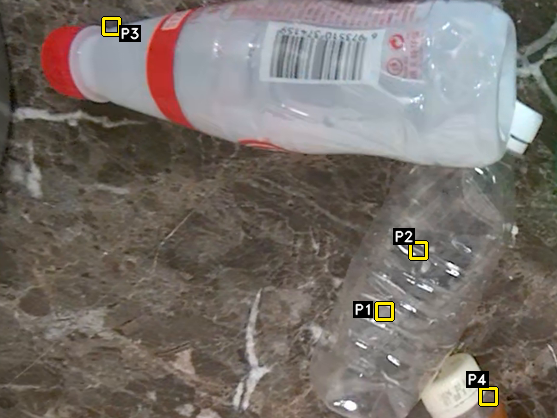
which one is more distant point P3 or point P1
point P3
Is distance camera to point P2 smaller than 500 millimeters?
yes
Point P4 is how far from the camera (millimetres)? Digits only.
277
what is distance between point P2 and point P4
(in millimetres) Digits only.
91
